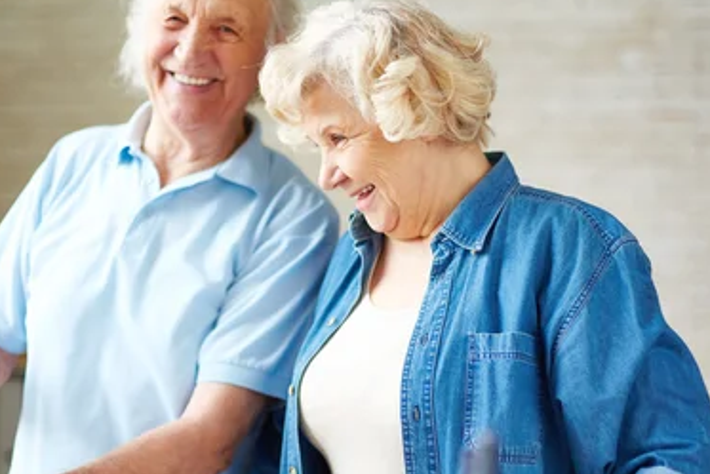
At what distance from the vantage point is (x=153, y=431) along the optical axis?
193 cm

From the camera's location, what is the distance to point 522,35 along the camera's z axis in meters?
5.25

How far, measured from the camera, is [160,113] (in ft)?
7.04

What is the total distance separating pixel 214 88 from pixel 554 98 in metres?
3.28

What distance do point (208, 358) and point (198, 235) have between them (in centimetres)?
20

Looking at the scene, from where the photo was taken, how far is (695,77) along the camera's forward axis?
17.1 feet

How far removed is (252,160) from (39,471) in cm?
57

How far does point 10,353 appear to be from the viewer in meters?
2.29

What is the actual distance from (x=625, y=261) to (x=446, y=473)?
333 mm

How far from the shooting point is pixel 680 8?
5220mm

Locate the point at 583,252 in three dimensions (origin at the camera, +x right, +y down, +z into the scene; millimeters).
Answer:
(271, 18, 1650)

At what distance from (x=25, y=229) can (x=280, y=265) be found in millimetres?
448

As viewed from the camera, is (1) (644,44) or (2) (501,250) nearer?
(2) (501,250)

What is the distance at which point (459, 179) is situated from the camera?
180cm

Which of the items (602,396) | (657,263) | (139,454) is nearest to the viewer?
(602,396)

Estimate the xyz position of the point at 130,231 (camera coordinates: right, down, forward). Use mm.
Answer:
(-341, -9, 2090)

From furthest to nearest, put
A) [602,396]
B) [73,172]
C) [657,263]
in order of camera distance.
1. [657,263]
2. [73,172]
3. [602,396]

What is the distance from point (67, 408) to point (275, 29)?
668 mm

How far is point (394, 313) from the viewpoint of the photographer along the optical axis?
5.91 feet

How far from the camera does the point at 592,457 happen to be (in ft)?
5.29

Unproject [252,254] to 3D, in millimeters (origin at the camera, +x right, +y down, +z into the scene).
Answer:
(-155, 26, 2077)

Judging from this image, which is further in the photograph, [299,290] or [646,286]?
[299,290]

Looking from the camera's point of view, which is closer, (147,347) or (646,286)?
(646,286)
